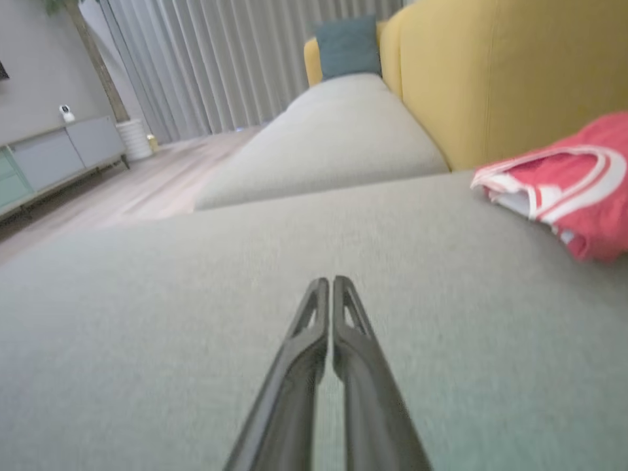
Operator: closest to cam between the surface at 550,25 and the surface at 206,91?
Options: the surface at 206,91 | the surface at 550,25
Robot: the surface at 550,25
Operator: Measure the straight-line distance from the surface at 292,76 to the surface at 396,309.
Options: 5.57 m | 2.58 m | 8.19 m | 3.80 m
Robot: 3.80 m
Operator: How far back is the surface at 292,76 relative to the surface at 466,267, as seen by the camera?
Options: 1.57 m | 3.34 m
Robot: 3.34 m
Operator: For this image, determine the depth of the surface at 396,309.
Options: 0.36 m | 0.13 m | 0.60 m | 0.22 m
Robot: 0.22 m
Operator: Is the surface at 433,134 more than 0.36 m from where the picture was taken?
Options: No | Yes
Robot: Yes
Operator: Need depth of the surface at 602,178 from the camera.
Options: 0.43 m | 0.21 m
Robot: 0.21 m
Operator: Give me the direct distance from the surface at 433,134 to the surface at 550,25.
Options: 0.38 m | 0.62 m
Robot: 0.38 m
